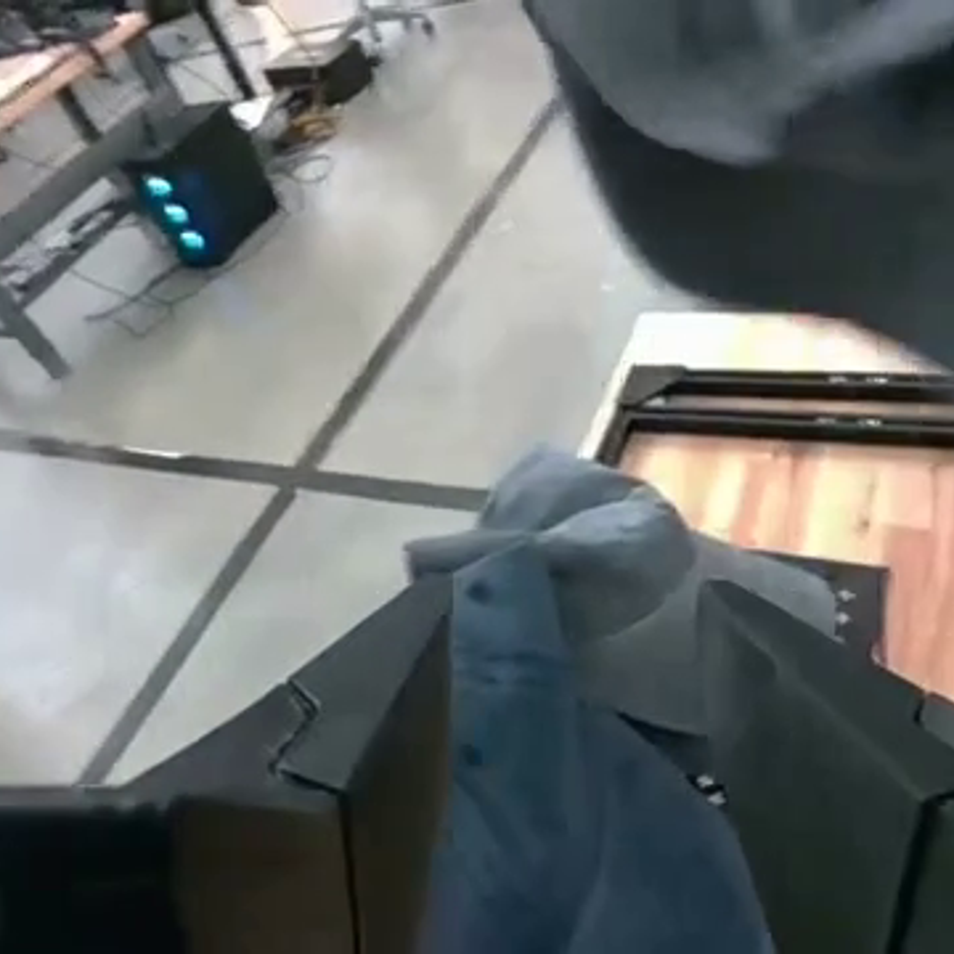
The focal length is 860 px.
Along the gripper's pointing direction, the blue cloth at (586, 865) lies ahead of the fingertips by 18.0 centimetres.
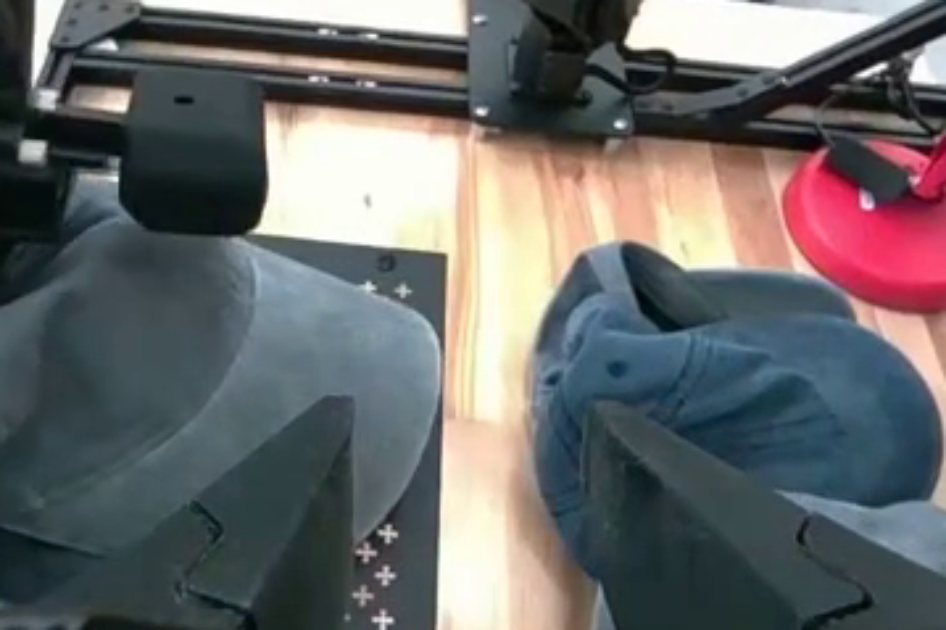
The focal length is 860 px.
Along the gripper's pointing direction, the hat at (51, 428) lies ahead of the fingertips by 13.4 centimetres.
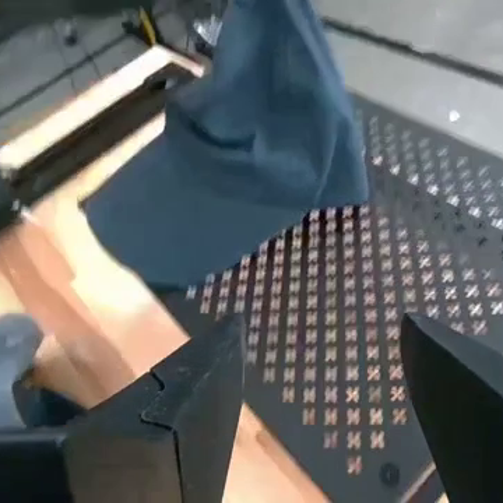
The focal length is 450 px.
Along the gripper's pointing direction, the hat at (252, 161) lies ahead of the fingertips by 18.4 centimetres.
